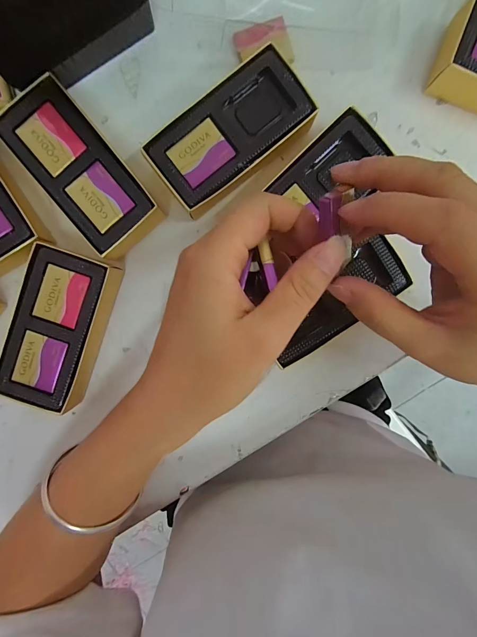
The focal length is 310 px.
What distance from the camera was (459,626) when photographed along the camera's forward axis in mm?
143

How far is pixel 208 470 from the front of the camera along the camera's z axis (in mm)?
267

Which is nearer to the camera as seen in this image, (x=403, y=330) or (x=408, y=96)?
(x=403, y=330)

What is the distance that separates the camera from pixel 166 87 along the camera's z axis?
0.240 meters

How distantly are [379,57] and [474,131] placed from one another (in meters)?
0.095

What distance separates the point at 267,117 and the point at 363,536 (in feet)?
0.932

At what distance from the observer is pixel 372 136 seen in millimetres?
213

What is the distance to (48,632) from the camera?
0.176 meters

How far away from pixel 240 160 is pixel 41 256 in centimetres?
15.5

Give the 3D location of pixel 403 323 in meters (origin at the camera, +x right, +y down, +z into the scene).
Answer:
(0.074, 0.002, 0.140)

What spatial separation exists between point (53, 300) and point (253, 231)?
0.169 meters

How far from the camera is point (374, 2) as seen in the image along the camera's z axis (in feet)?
0.770

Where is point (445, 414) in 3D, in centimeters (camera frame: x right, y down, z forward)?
(66.7, 31.0, 100.1)

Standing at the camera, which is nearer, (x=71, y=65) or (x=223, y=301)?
(x=223, y=301)

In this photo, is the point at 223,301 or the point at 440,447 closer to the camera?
the point at 223,301

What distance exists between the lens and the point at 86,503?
0.535 feet

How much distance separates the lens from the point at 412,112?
0.244 m

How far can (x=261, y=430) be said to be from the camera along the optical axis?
26.2 cm

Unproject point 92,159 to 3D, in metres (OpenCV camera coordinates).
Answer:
(-0.101, -0.109, 0.214)

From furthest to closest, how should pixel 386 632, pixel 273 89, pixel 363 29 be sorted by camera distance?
pixel 363 29 > pixel 273 89 > pixel 386 632

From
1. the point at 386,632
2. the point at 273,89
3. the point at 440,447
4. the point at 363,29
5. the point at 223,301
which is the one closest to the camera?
the point at 223,301

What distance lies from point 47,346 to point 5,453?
0.383 feet

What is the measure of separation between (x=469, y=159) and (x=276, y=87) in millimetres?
163
